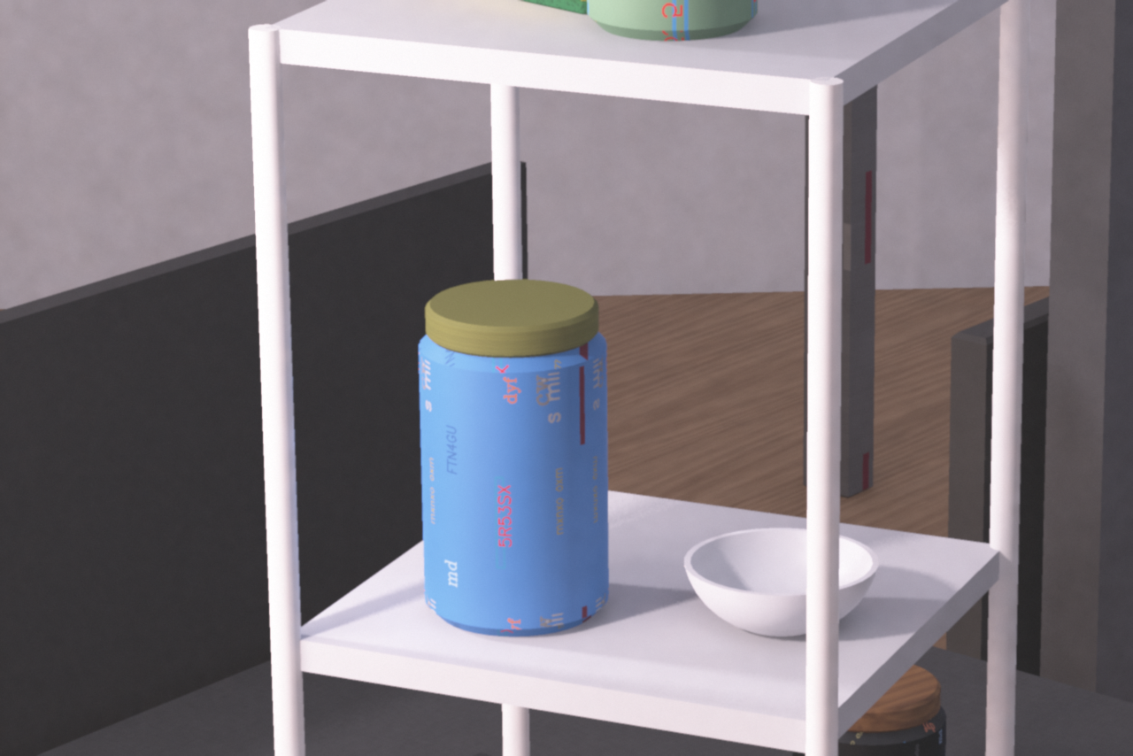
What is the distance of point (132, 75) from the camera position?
5.517m

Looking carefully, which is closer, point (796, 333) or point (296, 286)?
point (296, 286)

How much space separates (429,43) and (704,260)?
3809 mm

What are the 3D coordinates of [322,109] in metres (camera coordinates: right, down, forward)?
(-0.321, -0.354, 5.540)

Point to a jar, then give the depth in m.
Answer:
[514, 457], 1.906 m

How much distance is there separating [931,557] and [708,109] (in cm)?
355.3

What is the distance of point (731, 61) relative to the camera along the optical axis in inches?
70.21

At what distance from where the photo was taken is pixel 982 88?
5.564 metres

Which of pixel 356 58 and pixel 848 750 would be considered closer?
pixel 356 58

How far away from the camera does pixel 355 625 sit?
1956 mm

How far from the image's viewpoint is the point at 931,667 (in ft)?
8.910

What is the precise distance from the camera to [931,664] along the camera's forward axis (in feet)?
8.925

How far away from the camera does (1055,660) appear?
330.8 cm

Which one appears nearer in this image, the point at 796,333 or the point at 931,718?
the point at 931,718

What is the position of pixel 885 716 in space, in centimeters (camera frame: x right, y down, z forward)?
(17.9, 19.0, 235.9)

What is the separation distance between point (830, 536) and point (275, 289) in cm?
27.8

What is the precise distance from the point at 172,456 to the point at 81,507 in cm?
8.0

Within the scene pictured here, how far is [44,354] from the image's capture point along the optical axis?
258.9 centimetres
